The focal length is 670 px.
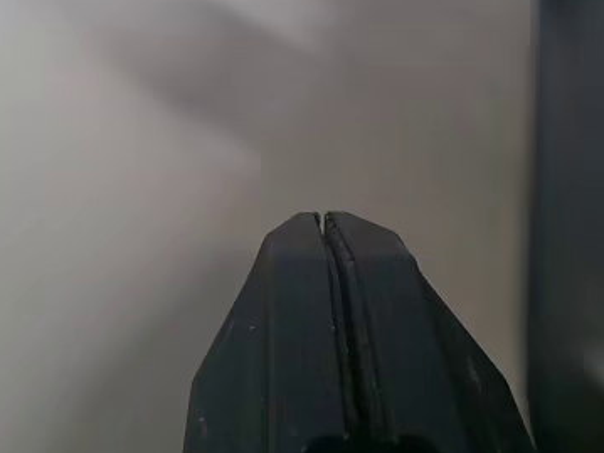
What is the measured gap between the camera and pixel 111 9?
0.431 feet

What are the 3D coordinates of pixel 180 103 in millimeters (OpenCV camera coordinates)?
(-23, -24, 125)

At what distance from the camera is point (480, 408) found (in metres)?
0.064

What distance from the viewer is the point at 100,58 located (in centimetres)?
12.3

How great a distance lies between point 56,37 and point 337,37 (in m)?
0.066

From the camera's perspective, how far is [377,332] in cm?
6.7

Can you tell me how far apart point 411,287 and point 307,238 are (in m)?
0.015

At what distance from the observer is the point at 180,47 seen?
0.133 m

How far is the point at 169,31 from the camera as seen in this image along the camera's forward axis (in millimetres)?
134

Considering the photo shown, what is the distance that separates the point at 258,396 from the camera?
6.2cm

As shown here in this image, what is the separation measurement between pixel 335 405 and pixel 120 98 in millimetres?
80

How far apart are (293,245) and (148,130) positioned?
5.1 cm

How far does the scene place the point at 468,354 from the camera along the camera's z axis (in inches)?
2.68

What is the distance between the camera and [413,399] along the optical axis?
6.2 cm

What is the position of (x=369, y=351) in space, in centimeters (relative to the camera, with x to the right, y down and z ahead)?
(0.6, 1.2, 6.5)

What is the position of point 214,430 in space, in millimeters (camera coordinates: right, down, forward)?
(-8, 18, 61)
